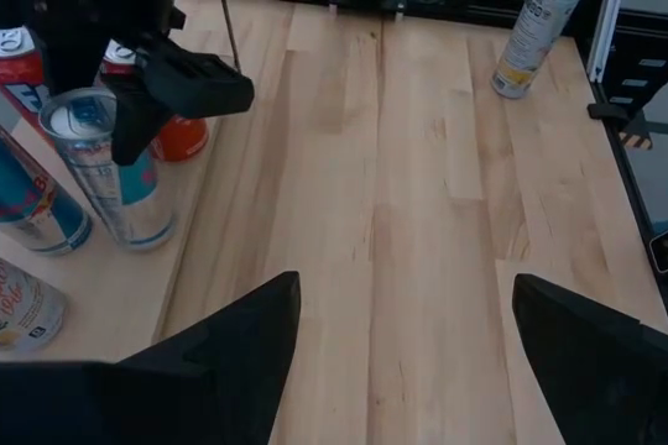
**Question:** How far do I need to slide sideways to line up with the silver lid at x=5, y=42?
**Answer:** Should be 305 millimeters left.

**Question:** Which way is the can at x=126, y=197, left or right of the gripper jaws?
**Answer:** Left for the can at x=126, y=197.

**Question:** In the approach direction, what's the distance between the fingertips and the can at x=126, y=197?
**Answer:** Still 198 millimeters.

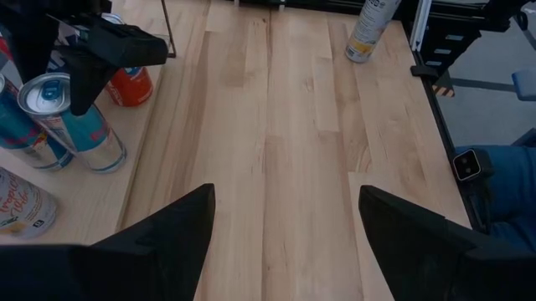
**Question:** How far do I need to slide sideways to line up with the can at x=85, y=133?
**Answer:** Should be 213 millimeters left.

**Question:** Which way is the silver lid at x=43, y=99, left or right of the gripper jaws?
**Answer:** Left for the silver lid at x=43, y=99.

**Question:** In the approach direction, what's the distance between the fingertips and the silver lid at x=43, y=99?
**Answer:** Still 163 millimeters.

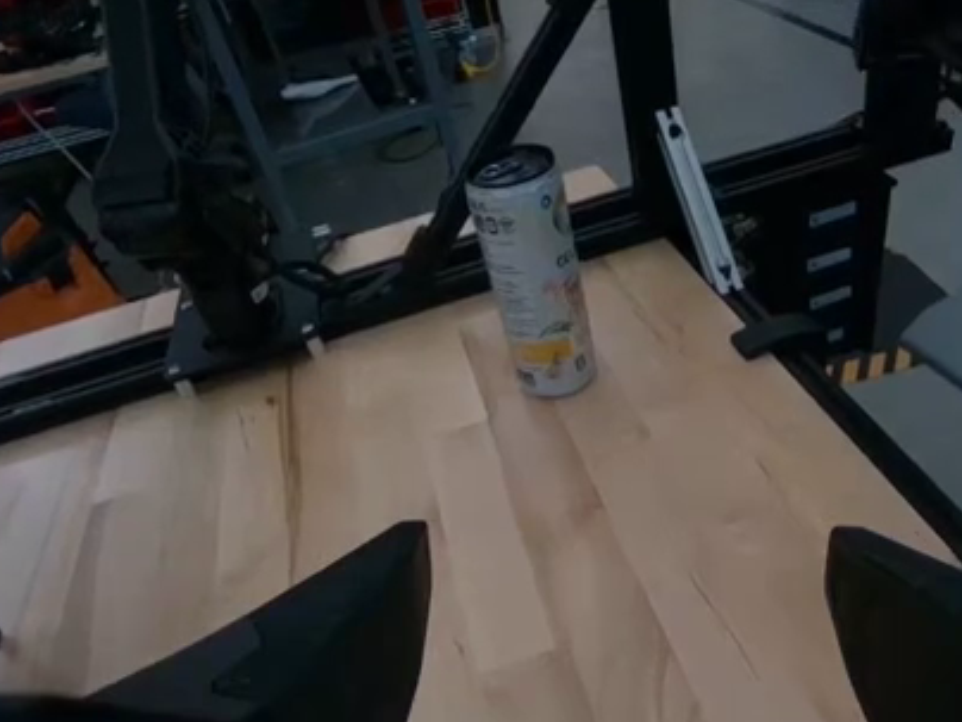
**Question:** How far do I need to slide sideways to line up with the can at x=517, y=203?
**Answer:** Should be 46 millimeters left.

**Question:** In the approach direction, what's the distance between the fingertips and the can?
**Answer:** Still 356 millimeters.

